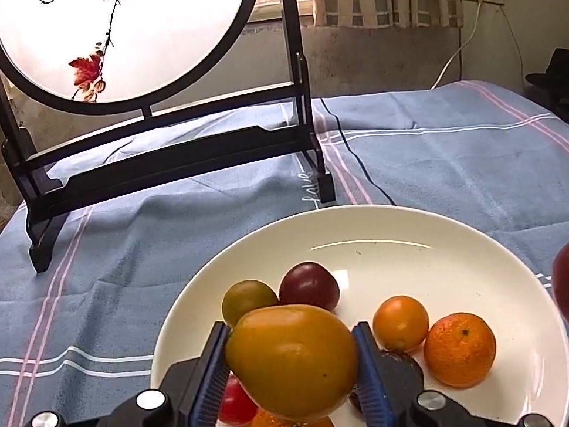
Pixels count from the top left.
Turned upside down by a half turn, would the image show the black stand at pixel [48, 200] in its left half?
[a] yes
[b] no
[b]
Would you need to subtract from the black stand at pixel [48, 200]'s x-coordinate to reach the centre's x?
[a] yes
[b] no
[b]
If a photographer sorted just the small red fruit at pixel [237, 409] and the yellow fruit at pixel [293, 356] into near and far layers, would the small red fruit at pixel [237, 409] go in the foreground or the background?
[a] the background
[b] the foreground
[a]
